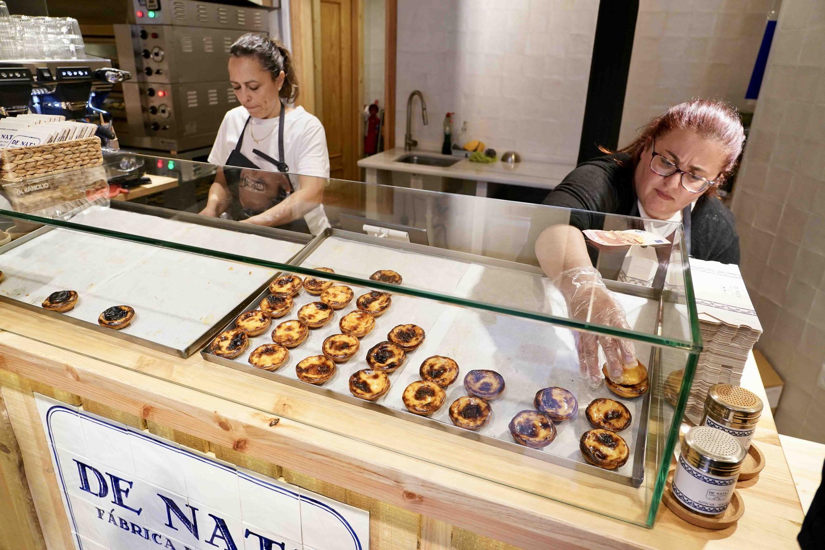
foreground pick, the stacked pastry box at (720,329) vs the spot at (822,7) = the stacked pastry box at (720,329)
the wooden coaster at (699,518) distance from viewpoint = 0.76 meters
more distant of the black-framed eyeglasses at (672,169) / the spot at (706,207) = the spot at (706,207)
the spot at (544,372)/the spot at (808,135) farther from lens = the spot at (808,135)
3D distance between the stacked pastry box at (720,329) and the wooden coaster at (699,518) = 0.24 meters
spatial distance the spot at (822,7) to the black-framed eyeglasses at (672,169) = 0.89 meters
